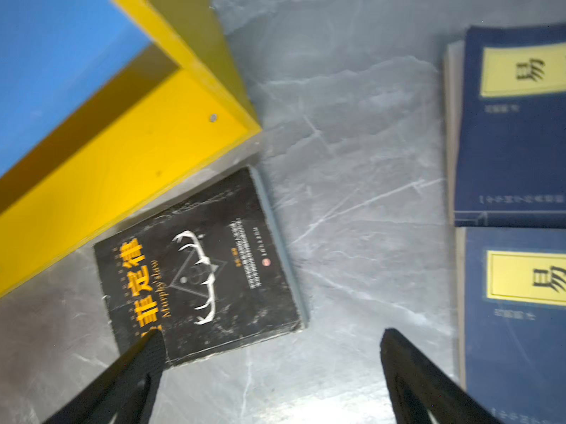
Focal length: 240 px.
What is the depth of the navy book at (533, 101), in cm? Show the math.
True size ~ 13.0 cm
Endpoints: (533, 27), (533, 227)
Size in the image = 227 - 27 = 200 px
Distance = focal length * true size / size in the image = 240 * 13.0 / 200 = 15.6 cm
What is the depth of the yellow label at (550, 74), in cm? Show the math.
True size ~ 3.1 cm
Endpoints: (547, 45), (552, 92)
Size in the image = sqrt((552 - 547)**2 + (92 - 45)**2) = 47 px
Distance = focal length * true size / size in the image = 240 * 3.1 / 47 = 15.8 cm
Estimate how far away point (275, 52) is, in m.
0.253
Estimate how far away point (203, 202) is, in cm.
24.4
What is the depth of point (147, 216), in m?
0.293
